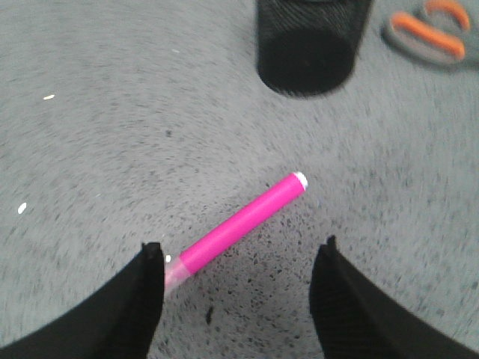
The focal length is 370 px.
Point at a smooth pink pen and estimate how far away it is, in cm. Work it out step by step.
Location: (292, 186)
Opposite edges: (224, 221), (238, 240)
Size in the image = √((238 - 224)² + (240 - 221)²) = 24 px
Physical size ≈ 1.5 cm
Depth = focal length · physical size / size in the image = 370 · 1.5 / 24 = 23.1 cm
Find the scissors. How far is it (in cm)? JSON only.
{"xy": [444, 40], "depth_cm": 29.6}
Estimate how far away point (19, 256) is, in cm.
25.3
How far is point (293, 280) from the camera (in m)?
0.23
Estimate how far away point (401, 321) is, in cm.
7.4
